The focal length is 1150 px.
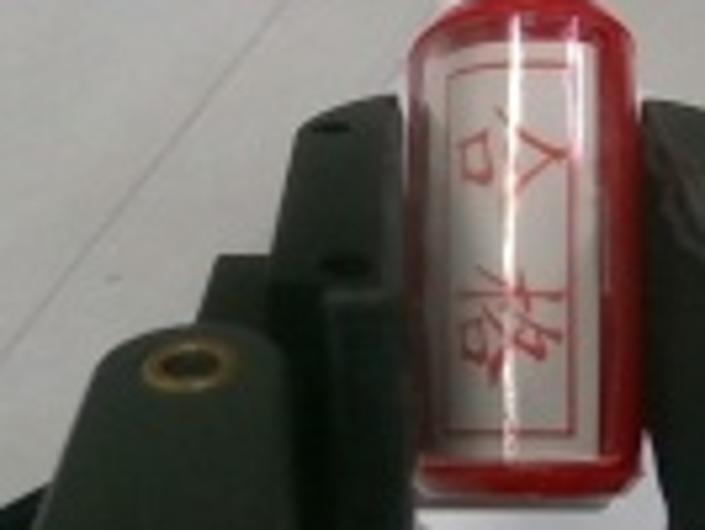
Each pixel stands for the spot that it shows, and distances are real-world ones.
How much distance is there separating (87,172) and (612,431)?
0.533 feet

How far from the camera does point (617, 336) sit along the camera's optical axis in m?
0.103

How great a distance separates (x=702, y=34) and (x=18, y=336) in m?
0.161

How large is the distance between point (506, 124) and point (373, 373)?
1.24 inches

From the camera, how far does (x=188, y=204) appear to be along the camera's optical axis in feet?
0.781

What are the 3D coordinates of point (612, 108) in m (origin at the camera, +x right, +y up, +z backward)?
(0.024, 0.014, -0.106)

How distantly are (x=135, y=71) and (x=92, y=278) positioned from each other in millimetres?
49

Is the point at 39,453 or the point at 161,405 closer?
the point at 161,405

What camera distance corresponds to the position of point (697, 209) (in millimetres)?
93

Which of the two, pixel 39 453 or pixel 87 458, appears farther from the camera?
pixel 39 453

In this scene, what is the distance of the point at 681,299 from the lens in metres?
0.095

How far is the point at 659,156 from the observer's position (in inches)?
4.10

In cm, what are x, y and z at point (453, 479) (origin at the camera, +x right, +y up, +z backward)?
(0.9, -1.9, -10.3)

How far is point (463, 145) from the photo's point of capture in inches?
4.19

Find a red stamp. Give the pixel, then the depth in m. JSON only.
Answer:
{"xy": [522, 272], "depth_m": 0.103}

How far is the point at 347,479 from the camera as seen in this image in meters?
0.088

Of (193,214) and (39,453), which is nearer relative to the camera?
(39,453)

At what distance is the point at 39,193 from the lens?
0.239 metres
